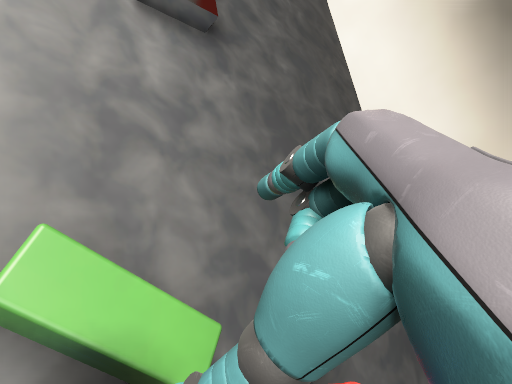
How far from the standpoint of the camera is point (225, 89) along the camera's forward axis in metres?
0.455

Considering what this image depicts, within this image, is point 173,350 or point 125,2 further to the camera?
point 125,2

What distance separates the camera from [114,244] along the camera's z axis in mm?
291

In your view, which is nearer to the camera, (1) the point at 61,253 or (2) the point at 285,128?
(1) the point at 61,253

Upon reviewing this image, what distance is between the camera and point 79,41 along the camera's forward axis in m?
0.343

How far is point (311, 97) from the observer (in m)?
0.589

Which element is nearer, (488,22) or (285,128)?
(285,128)

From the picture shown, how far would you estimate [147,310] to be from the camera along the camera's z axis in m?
0.236

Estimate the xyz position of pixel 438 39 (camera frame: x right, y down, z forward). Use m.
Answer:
(0.336, -0.281, 0.687)

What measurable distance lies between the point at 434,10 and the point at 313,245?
777 millimetres

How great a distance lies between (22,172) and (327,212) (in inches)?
8.90

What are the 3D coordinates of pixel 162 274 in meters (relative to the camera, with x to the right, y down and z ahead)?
(-0.077, 0.068, 0.307)

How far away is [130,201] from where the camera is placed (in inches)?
12.35

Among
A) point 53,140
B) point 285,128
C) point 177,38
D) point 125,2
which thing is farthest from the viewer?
point 285,128

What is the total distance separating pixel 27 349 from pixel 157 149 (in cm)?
19.1

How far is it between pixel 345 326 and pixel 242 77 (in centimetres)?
44.6

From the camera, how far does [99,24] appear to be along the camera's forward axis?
36.6 cm

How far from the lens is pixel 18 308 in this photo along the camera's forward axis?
0.193 m

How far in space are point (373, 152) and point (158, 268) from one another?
248 mm

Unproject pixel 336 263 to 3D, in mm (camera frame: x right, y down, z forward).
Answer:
(18, 16, 81)

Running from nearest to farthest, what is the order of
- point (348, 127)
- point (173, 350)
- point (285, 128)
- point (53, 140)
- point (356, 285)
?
1. point (356, 285)
2. point (348, 127)
3. point (173, 350)
4. point (53, 140)
5. point (285, 128)

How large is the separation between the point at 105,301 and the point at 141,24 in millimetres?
308

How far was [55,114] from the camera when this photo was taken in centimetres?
30.0
